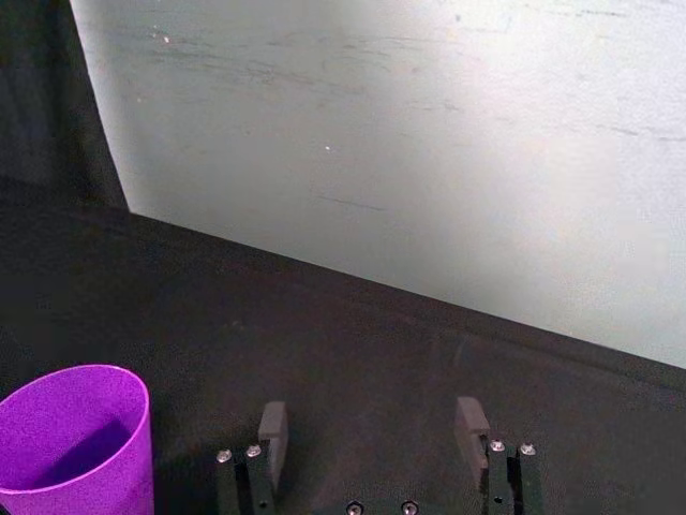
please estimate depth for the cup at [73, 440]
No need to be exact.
Approximately 0.21 meters
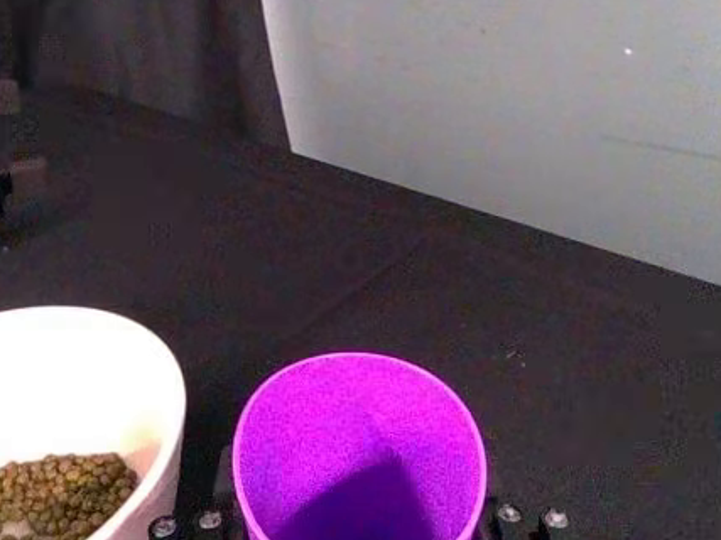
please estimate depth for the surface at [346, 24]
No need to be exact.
Approximately 0.84 meters
